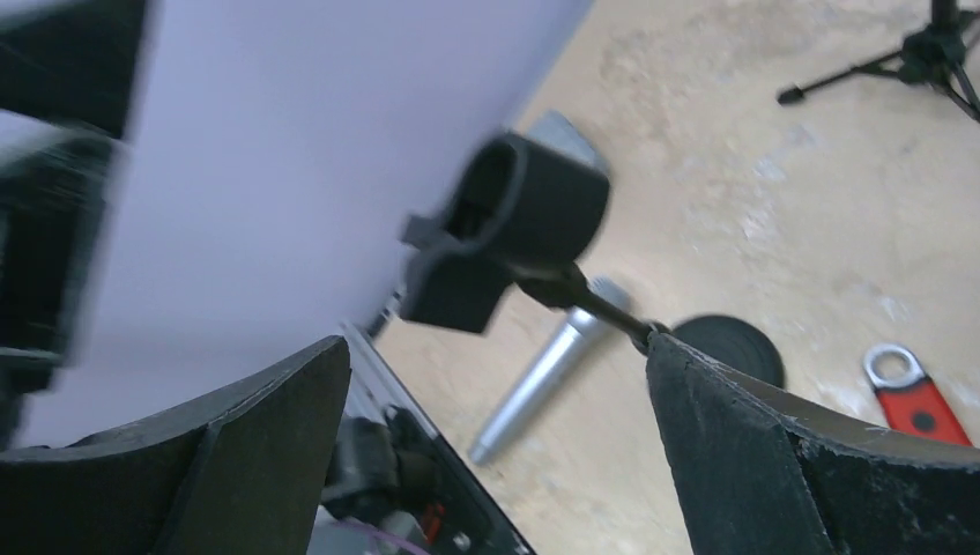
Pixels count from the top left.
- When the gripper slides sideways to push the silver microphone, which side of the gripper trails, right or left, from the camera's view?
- left
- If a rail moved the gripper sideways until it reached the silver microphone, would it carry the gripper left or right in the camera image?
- right
